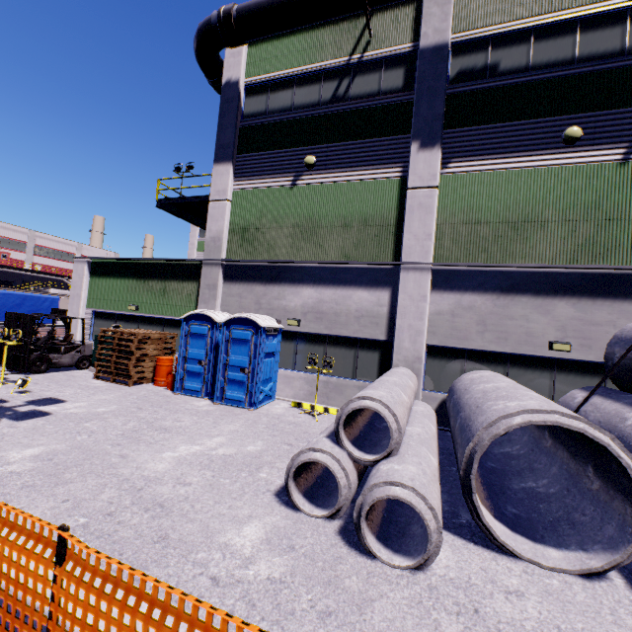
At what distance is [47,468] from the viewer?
5.26m

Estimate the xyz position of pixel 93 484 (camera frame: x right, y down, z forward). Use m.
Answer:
(-3.47, 2.62, 4.92)

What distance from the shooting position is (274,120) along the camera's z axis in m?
12.6

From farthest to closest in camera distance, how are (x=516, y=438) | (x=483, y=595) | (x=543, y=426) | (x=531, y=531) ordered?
(x=516, y=438)
(x=543, y=426)
(x=531, y=531)
(x=483, y=595)

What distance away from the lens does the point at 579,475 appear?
517cm

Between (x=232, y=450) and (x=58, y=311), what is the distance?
14.5 m

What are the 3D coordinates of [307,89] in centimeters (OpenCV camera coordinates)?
(-33, -885, 1234)

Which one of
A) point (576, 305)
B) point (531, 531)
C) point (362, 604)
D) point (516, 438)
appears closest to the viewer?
point (362, 604)

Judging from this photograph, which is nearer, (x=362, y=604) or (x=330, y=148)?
(x=362, y=604)

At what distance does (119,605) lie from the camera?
6.11 ft

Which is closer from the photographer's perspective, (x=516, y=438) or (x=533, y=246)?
(x=516, y=438)

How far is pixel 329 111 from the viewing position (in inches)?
465

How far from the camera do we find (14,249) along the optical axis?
53.7m

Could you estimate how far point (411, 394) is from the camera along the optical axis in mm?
7199

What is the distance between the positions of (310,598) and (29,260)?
73625mm

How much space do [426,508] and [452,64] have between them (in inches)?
512

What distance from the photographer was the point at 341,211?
448 inches

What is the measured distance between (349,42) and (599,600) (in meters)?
15.8

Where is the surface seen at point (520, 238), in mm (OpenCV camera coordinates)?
(6084, -2302, 9383)

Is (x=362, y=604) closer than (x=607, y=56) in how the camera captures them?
Yes

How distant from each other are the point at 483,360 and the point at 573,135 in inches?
268

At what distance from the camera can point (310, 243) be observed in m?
11.7

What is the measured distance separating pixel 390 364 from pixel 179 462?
693cm
